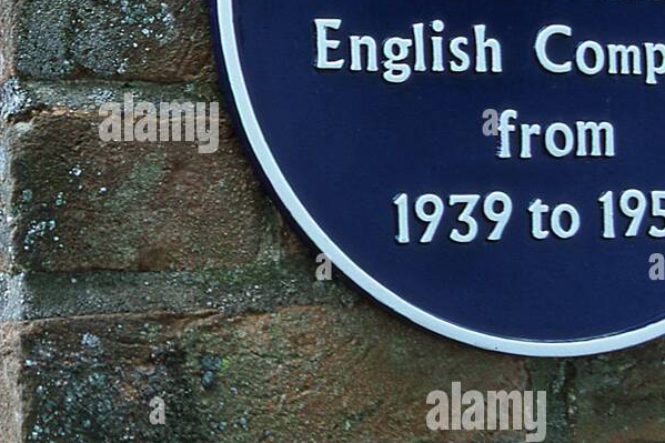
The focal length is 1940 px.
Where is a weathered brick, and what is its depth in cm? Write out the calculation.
Location: (235, 383)
Endpoints: (6, 379), (521, 374)
Apparent size = sqrt((521 - 6)**2 + (379 - 374)**2) = 515 px
Physical size ~ 20.8 cm
Depth = focal length * physical size / apparent size = 1940 * 20.8 / 515 = 78.4 cm
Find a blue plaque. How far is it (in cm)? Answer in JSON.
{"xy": [529, 7], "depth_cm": 81.1}
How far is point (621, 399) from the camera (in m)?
0.827
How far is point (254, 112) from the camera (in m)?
0.778
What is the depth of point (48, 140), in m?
0.769
